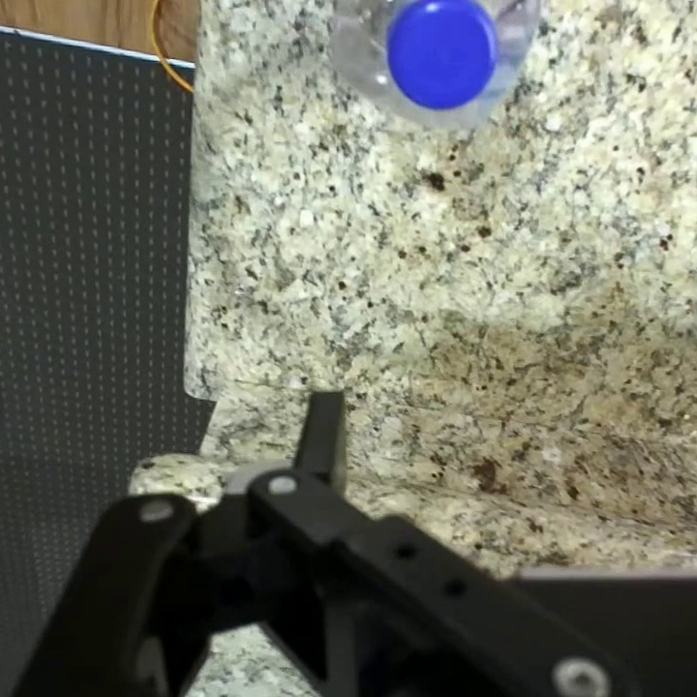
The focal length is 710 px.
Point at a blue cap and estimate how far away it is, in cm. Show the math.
Location: (441, 32)
Opposite edges: (387, 54), (497, 54)
Span in the image = 497 - 387 = 110 px
Actual span ≈ 2.9 cm
Depth = focal length × actual span / span in the image = 710 × 2.9 / 110 = 18.7 cm
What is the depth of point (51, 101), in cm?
119.1
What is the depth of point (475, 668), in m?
0.074
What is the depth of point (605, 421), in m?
0.488
